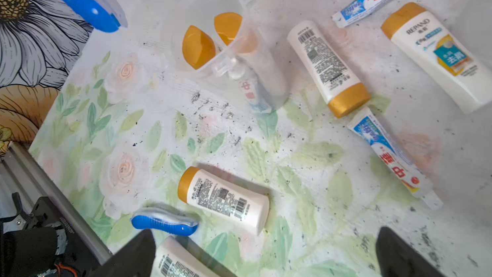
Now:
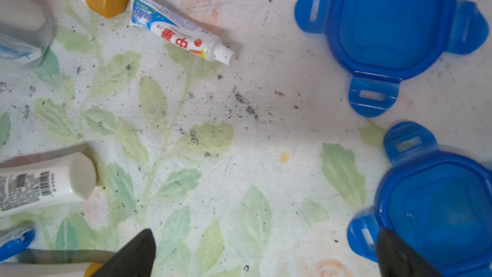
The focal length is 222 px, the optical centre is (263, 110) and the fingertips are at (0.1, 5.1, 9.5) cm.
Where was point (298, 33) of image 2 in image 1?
out of view
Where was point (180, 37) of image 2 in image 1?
[399, 167]
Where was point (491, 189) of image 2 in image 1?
out of view
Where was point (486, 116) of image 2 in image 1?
out of view
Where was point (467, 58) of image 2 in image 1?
out of view
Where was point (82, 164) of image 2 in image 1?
[266, 207]
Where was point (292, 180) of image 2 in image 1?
out of view
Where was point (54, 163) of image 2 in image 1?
[250, 196]
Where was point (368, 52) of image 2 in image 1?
out of view
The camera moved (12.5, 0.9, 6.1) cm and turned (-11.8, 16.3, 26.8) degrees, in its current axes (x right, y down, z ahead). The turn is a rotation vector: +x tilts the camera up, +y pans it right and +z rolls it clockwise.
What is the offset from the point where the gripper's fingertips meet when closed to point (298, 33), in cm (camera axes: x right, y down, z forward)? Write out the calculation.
In image 1: out of view, so can't triangulate
Depth ≈ 17.4 cm
Right of the camera ≈ 2.7 cm
Down from the camera ≈ -5.6 cm
From the fingertips = (right, down, depth) - fingertips = (2.7, -5.6, 17.4) - (0.1, 5.1, 9.5) = (2.6, -10.7, 7.9) cm
Between the fingers? no
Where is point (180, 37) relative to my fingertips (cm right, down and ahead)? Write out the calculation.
In image 1: (399, 167)
Lens distortion: small
With the camera's turn undone = (399, 167) rotated by (11.8, -16.3, -26.8) degrees = (324, 72)
Shift in x = 324 - 180 = 144 px
Pixels from centre = 324 - 263 = 61 px
Depth = (focal length × move right - pixels from centre × move ahead) / shift = (222 × 12.5 - 61 × 6.1) / 144 = (2775 - 372.1) / 144 = 2402.9 / 144 = 16.7 cm
Right of the camera ≈ -6.3 cm
Down from the camera ≈ -5.1 cm
From the fingertips = (right, down, depth) - fingertips = (-6.3, -5.1, 16.7) - (0.1, 5.1, 9.5) = (-6.4, -10.2, 7.2) cm
Between the fingers? no
